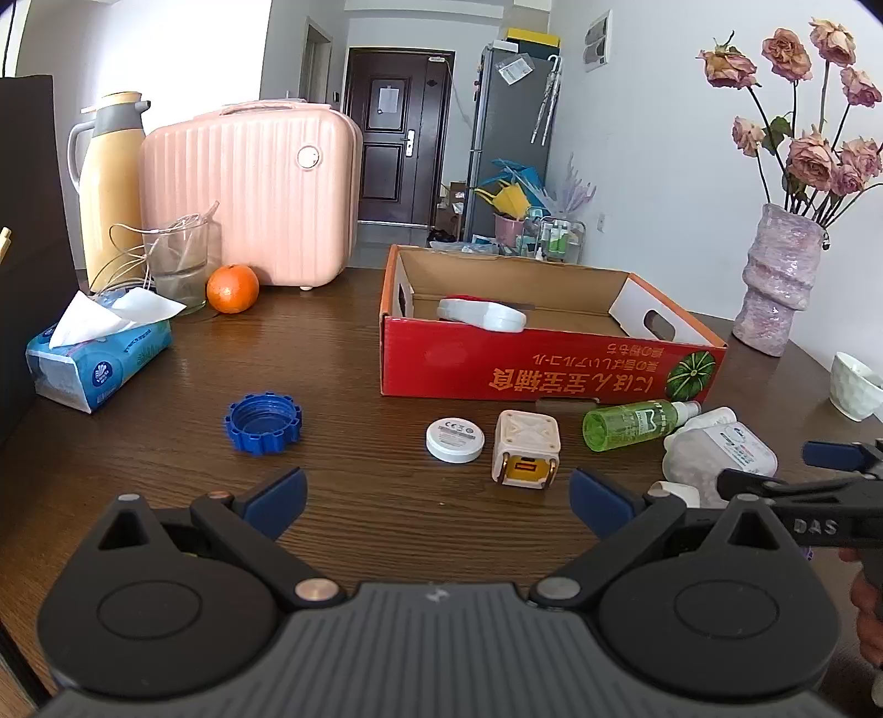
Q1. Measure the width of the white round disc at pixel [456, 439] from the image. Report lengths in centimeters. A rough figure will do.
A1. Approximately 4 cm.

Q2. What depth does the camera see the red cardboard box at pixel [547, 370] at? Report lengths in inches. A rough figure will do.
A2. Approximately 13 in.

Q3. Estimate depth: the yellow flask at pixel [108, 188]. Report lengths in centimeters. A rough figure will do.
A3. Approximately 41 cm.

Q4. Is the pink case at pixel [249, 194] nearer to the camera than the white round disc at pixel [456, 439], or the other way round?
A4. The white round disc.

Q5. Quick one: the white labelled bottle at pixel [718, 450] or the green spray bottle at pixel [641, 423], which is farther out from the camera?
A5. The green spray bottle.

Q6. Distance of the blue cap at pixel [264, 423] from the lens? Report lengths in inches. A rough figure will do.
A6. Approximately 11 in.

